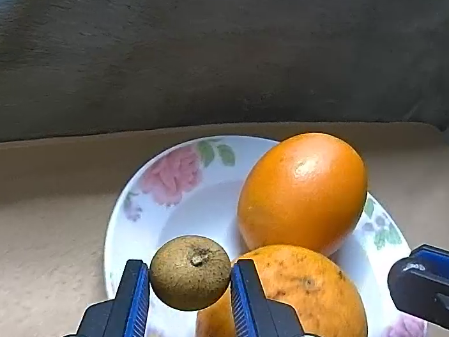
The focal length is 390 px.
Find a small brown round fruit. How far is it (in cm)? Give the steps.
Location: (189, 275)
Edge pixels: (186, 310), (193, 235)
Size in the image = √((193 - 186)² + (310 - 235)²) = 75 px
Real size ≈ 2.3 cm
Depth = focal length · real size / size in the image = 390 · 2.3 / 75 = 12.0 cm
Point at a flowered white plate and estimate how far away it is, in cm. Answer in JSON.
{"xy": [189, 188], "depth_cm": 21.7}
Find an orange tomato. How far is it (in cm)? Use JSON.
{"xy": [302, 194], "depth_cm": 17.8}
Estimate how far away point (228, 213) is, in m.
0.221
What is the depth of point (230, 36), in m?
0.204
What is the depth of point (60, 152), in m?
0.209
